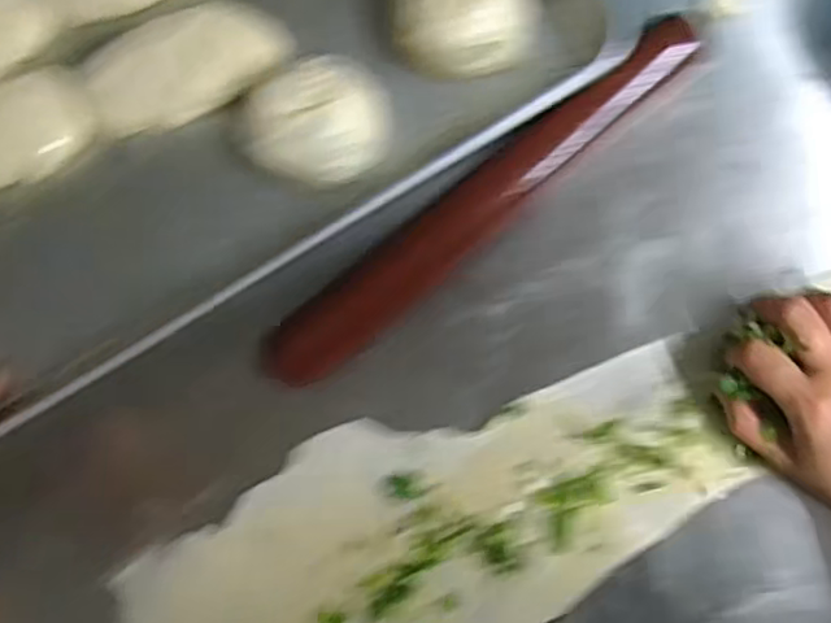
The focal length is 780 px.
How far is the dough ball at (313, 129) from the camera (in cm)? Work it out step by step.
Edges: (233, 122), (394, 122)
Actual span ≈ 9.6 cm
Span in the image = 394 − 233 = 161 px
Depth = focal length × actual span ÷ span in the image = 780 × 9.6 ÷ 161 = 46.5 cm
